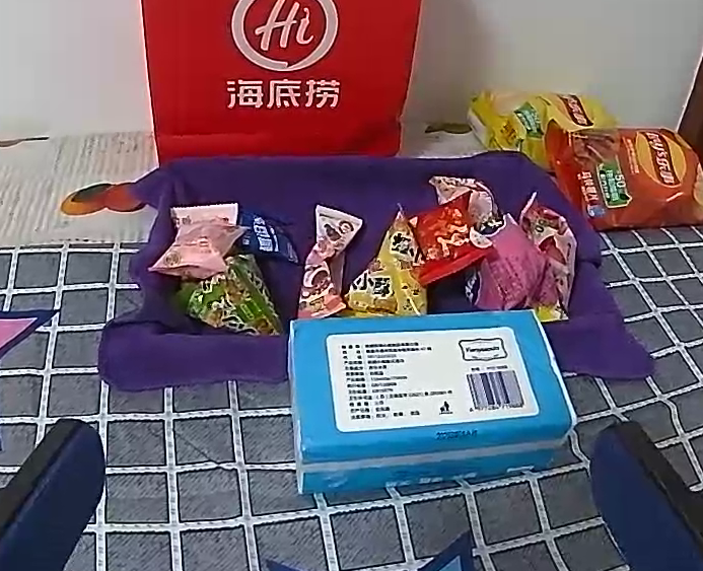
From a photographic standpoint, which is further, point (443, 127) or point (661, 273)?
point (443, 127)

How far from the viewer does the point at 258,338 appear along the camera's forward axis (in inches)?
14.95

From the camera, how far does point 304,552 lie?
0.316 m

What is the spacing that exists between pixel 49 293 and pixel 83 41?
10.54 inches

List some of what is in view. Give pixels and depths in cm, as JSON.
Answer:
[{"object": "orange chip bag", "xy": [638, 176], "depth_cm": 54.2}, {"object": "checked tablecloth", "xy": [197, 511], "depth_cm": 32.8}, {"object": "purple cloth tray", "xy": [197, 359], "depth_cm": 37.9}, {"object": "red paper bag", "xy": [283, 14], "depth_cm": 45.0}, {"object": "blue box", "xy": [425, 398], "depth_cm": 33.3}]

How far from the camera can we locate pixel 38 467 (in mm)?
88

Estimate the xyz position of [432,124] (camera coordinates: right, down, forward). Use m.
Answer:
(0.091, -0.179, 0.676)

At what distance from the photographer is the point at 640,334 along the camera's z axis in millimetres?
454

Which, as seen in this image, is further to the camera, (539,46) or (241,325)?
(539,46)

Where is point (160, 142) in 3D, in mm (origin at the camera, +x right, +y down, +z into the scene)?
(-168, -124, 520)

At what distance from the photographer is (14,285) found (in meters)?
0.430

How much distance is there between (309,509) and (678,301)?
356 mm

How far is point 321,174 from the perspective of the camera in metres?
0.531

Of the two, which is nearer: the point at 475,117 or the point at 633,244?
the point at 633,244

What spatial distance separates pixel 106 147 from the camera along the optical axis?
58.5 cm

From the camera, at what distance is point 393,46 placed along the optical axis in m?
0.489

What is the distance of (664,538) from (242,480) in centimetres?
29.5

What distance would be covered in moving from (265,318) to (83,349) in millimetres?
130
